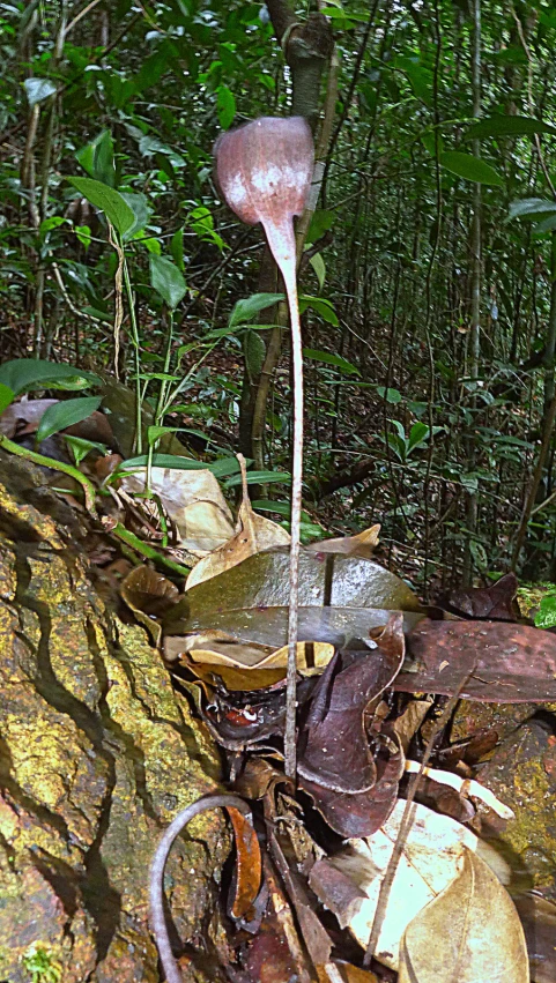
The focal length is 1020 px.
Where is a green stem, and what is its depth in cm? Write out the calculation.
Position in the image: (136, 349)
Edges: (120, 236), (141, 451)
Apparent span = √((141 - 120)² + (451 - 236)²) = 216 px
Actual span ≈ 11.2 cm
Distance = focal length × actual span / apparent span = 1020 × 11.2 / 216 = 52.9 cm
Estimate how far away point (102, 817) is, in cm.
30.4
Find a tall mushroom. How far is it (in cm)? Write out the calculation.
Position in the image: (275, 200)
Edges: (266, 117), (294, 773)
Apparent span = √((294 - 266)² + (773 - 117)²) = 657 px
Actual span ≈ 21.2 cm
Distance = focal length × actual span / apparent span = 1020 × 21.2 / 657 = 32.9 cm
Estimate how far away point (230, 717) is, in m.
0.370
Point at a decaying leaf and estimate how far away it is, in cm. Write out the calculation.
Position in the image: (347, 739)
Edges: (342, 834), (393, 617)
Apparent span = √((393 - 342)² + (834 - 617)²) = 223 px
Actual span ≈ 7.4 cm
Distance = focal length × actual span / apparent span = 1020 × 7.4 / 223 = 33.8 cm
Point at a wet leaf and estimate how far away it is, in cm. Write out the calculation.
Position in the image: (275, 588)
Edges: (173, 609), (402, 581)
Apparent span = √((402 - 173)² + (609 - 581)²) = 231 px
Actual span ≈ 9.2 cm
Distance = focal length × actual span / apparent span = 1020 × 9.2 / 231 = 40.6 cm
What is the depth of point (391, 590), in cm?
40.7
